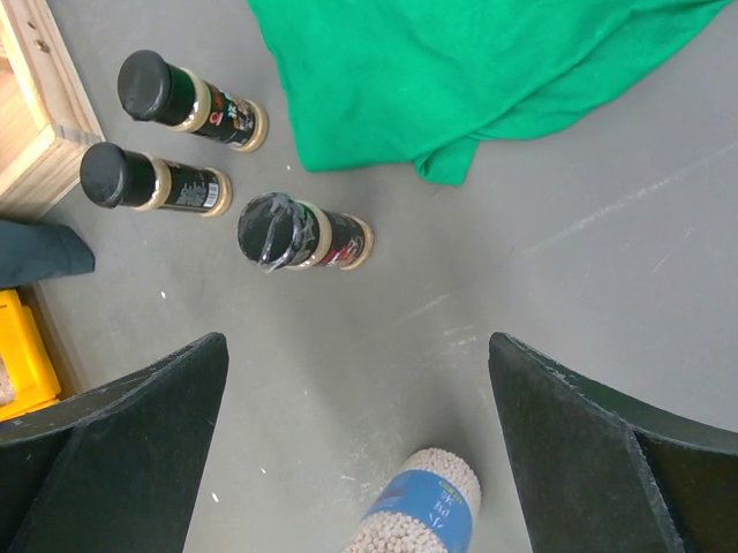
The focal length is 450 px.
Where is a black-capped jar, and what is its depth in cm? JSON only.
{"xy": [163, 92], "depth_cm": 26.2}
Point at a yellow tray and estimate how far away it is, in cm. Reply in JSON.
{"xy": [24, 354], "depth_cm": 43.2}
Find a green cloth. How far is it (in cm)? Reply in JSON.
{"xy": [393, 81], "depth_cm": 29.5}
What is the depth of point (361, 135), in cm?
31.1
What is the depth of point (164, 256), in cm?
40.4
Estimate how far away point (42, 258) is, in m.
0.401
